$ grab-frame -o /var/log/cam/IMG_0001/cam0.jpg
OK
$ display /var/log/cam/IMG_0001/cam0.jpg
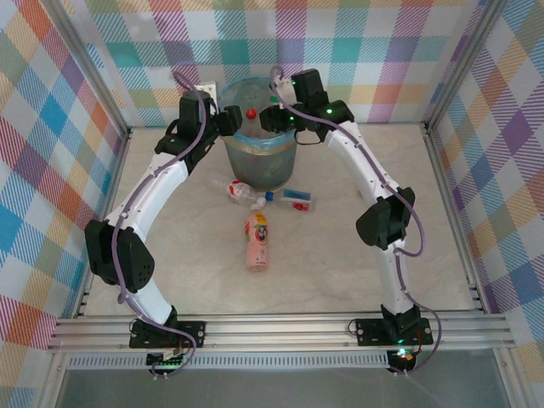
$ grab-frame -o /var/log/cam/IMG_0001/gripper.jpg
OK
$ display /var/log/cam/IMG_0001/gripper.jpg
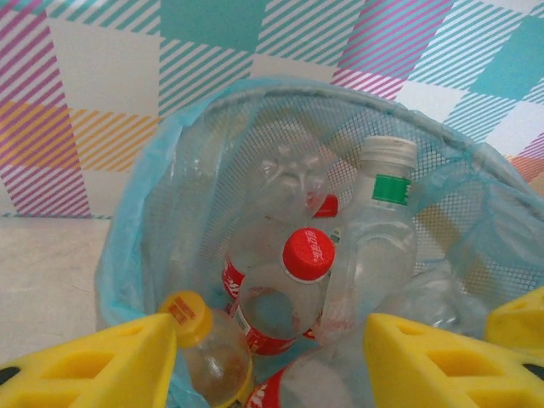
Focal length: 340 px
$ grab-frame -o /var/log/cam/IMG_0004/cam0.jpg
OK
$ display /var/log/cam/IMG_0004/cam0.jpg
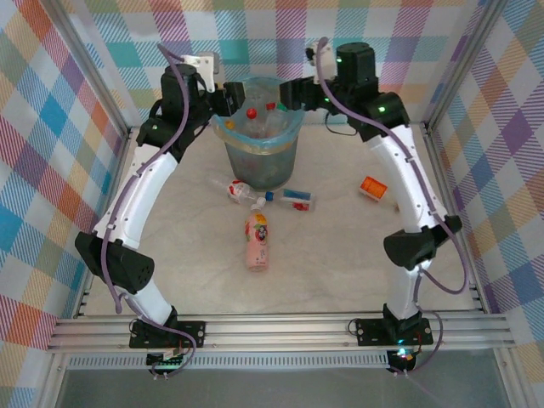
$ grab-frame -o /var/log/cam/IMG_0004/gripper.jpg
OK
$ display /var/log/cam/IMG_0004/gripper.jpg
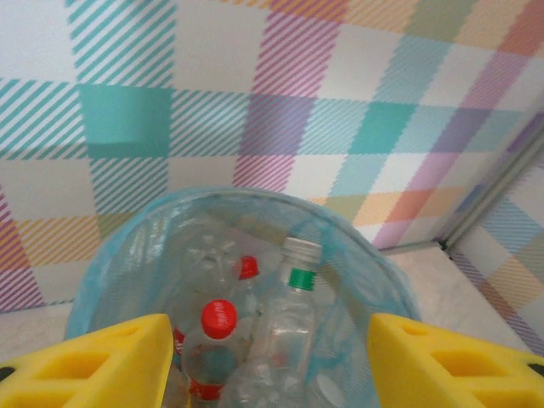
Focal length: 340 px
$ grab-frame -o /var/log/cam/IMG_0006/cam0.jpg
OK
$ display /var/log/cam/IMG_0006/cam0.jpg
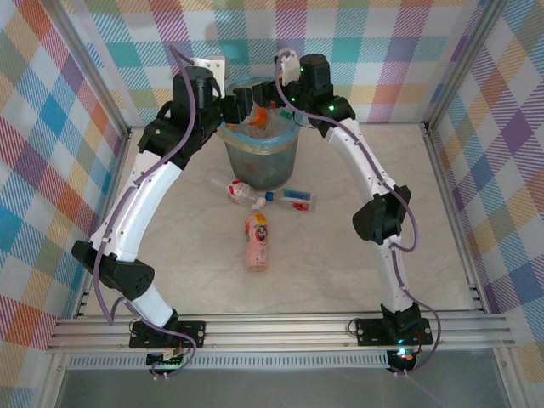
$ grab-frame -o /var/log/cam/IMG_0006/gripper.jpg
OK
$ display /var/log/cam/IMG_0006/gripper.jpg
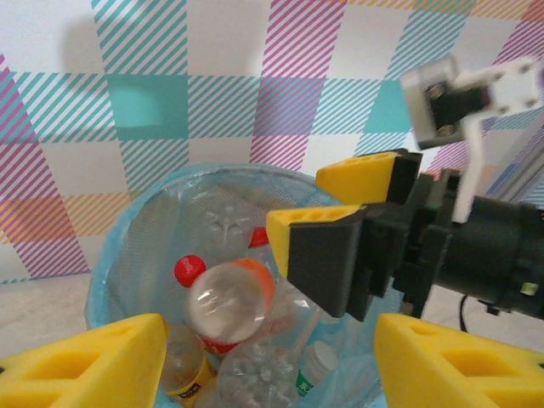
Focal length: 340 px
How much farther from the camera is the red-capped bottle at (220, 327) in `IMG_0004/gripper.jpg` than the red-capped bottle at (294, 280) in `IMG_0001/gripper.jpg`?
57 mm
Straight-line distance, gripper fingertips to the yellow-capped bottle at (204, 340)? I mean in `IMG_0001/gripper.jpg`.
approximately 118 mm
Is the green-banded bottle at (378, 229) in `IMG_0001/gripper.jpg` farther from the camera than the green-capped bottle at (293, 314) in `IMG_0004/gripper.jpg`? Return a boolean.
false
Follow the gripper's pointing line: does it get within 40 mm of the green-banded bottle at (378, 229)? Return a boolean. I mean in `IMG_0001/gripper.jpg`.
false
